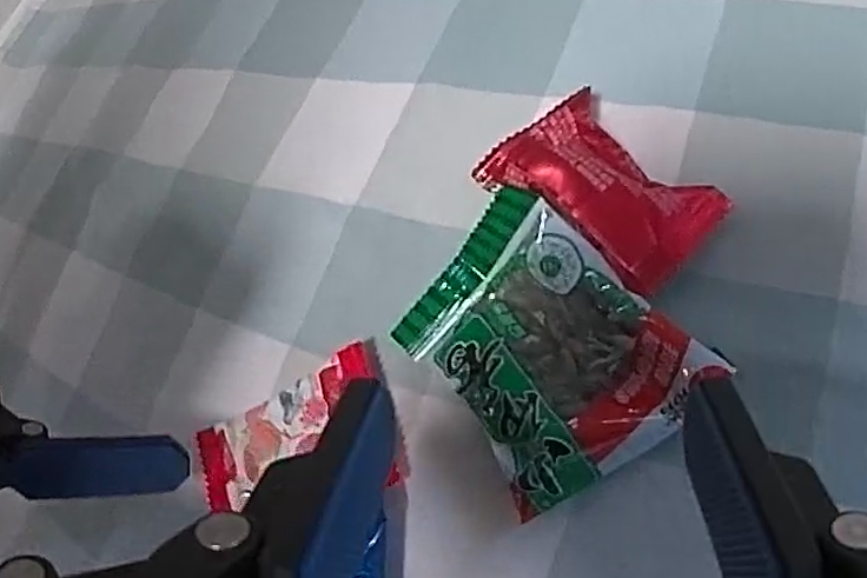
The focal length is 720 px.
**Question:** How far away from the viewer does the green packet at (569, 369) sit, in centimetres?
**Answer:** Maybe 18.1 cm.

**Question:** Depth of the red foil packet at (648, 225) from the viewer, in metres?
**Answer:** Looks like 0.193 m.

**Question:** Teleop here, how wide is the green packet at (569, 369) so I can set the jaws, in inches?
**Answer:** It's about 2.0 in across.

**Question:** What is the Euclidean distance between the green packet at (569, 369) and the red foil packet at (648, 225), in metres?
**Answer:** Around 0.044 m, point to point.

